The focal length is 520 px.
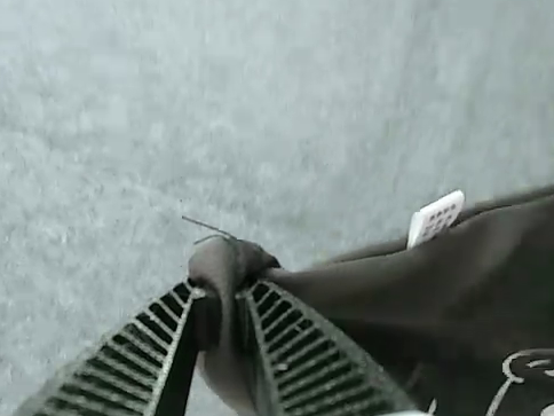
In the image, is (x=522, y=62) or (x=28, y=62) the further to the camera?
(x=28, y=62)

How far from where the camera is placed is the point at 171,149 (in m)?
0.34

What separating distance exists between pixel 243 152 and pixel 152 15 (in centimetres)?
12.5

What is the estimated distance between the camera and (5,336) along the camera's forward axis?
1.036 feet

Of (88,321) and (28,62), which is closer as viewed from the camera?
(88,321)

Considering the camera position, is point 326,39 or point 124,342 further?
point 326,39

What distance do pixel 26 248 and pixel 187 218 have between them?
107 millimetres

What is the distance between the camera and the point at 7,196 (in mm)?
339

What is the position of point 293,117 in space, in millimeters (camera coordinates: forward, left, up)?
(333, -11, 58)

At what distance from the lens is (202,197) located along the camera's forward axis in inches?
12.84

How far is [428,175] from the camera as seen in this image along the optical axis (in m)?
0.32

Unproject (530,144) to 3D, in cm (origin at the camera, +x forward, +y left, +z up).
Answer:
(31.4, -14.7, 3.7)

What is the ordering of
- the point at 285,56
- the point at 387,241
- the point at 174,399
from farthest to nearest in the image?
the point at 285,56 > the point at 387,241 > the point at 174,399

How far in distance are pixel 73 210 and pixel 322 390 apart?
0.927 ft

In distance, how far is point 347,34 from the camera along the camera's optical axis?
13.49 inches

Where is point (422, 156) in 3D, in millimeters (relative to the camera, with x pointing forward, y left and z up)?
(319, -87, 31)

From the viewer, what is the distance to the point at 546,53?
0.33 m

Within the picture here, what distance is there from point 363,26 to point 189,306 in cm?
27.9

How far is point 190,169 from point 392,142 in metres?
0.13

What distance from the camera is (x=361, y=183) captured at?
1.045 feet

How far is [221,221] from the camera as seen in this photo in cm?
32.1

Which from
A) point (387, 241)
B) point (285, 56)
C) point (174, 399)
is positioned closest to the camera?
point (174, 399)

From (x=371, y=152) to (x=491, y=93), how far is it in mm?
80
